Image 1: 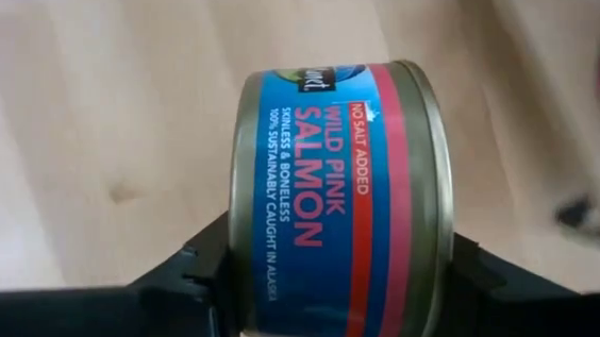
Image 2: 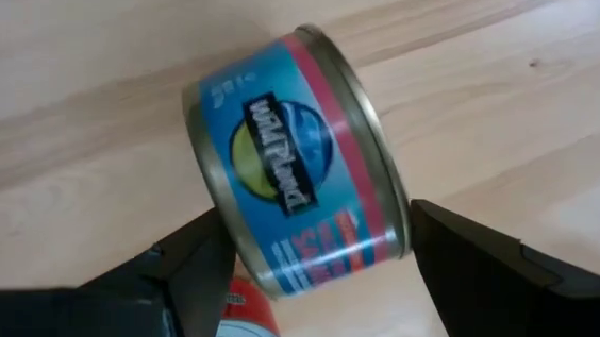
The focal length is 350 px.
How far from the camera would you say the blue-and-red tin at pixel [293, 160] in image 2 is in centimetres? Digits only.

8.0

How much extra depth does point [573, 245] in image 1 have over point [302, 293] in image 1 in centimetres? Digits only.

13.8

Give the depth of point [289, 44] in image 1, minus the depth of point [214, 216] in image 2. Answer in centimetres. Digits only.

10.8

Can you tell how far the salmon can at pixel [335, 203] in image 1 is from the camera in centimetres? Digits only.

7.0

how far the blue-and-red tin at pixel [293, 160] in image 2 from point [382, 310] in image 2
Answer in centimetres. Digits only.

19.4

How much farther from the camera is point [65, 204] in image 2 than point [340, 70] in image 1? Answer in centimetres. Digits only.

5.9

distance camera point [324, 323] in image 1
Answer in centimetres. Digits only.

7.8

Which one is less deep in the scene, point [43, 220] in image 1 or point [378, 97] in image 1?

point [378, 97] in image 1

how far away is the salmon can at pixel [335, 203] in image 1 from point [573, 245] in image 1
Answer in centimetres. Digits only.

21.4

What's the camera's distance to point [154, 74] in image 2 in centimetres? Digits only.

13.7

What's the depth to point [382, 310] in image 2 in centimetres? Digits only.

23.8

